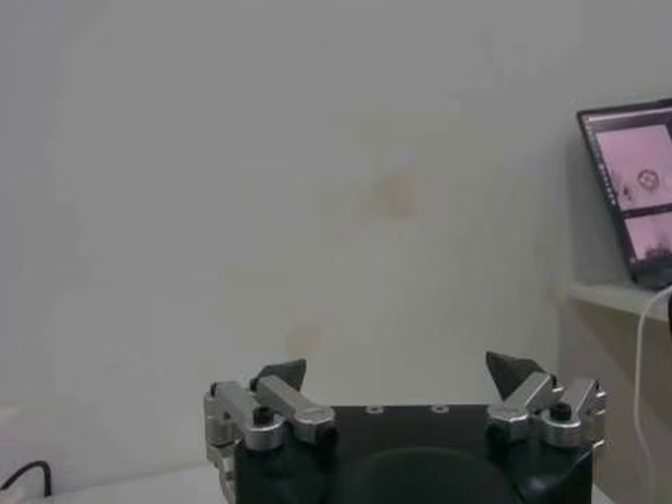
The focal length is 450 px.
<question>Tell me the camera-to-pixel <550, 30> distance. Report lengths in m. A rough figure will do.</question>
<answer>About 0.63 metres from the camera.</answer>
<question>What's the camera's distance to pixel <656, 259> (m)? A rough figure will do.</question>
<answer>It's roughly 0.55 metres from the lens.</answer>
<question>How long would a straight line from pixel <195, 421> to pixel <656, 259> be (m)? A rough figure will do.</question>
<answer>It's about 0.65 metres.</answer>
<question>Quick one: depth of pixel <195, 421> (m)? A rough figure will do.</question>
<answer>About 0.63 metres.</answer>
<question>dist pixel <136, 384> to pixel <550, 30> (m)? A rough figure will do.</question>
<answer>My estimate is 0.77 metres.</answer>
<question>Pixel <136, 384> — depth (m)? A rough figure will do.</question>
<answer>Roughly 0.62 metres.</answer>
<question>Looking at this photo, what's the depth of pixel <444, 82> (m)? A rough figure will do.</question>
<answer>Roughly 0.63 metres from the viewpoint.</answer>
